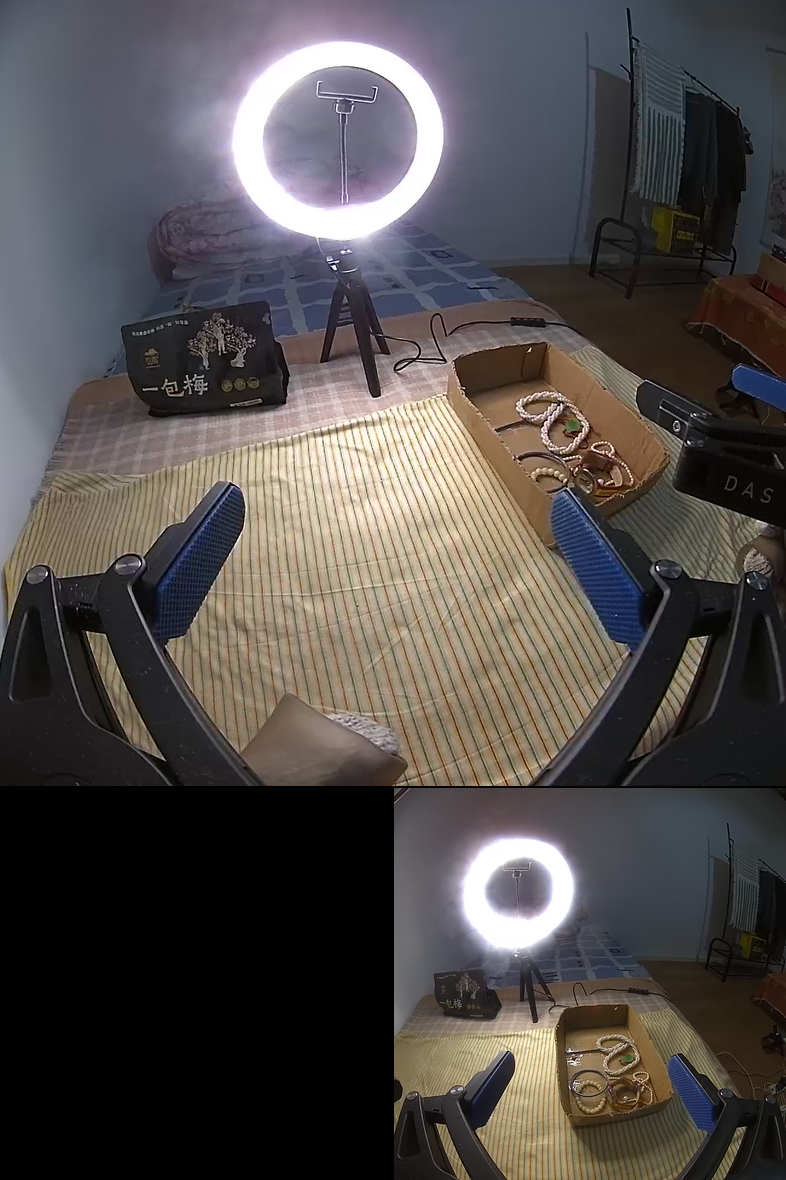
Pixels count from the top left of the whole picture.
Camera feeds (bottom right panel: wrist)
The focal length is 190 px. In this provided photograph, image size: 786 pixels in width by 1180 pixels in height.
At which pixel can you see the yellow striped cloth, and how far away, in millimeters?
(467, 1059), 345 millimeters

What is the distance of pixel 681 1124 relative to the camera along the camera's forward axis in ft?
0.721

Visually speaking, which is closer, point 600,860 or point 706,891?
point 600,860

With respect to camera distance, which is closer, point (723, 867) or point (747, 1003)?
point (747, 1003)

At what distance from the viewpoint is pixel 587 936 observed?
59.38 inches

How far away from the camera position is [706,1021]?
1.002 m

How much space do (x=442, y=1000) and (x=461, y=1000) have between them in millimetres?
94

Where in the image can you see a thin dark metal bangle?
(588, 1082)

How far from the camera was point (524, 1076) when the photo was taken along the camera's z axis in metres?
0.325

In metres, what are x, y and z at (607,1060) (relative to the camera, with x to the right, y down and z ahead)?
(0.036, 0.157, 0.356)

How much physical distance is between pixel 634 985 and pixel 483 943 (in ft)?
3.545

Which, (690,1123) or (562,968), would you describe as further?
(562,968)

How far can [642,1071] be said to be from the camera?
1.085 feet

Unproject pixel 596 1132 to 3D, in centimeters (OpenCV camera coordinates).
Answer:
(1.0, 23.6, 22.6)

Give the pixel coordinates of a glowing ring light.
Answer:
(517, 893)

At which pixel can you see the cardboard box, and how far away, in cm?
(652, 1047), 32.7 cm

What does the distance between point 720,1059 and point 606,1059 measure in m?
0.753

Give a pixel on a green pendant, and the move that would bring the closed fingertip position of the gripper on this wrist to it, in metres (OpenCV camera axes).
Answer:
(627, 1059), offset (0.077, 0.110, 0.235)

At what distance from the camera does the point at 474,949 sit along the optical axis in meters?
1.090

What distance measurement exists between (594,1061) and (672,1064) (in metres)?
0.294

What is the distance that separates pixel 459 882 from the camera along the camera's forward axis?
799 mm

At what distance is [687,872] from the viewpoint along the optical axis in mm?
1524

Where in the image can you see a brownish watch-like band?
(626, 1094)
